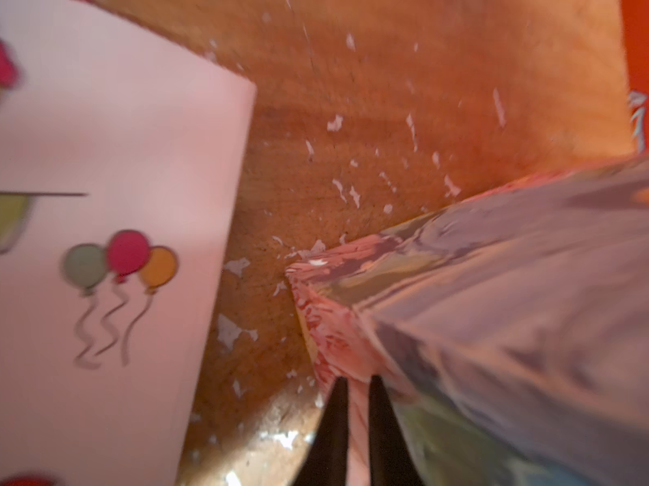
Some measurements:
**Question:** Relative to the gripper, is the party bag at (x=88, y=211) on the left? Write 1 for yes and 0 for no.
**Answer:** 1

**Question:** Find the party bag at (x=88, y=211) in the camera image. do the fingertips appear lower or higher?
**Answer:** lower

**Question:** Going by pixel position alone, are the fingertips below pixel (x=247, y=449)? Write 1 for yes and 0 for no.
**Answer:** 0

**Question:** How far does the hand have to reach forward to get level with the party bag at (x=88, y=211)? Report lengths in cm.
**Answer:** 0.7 cm

